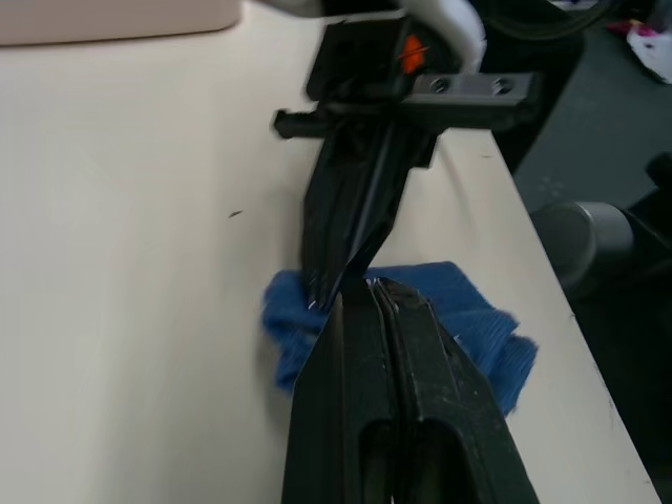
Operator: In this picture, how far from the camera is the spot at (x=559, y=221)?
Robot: approx. 38.5 cm
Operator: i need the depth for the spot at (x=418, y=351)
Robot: approx. 6.6 cm
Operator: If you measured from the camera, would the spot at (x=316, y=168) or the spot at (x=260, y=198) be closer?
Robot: the spot at (x=316, y=168)
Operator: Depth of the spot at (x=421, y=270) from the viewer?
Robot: approx. 17.2 cm
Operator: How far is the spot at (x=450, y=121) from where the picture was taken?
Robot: approx. 14.0 cm
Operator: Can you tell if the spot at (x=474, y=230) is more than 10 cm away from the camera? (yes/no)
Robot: yes
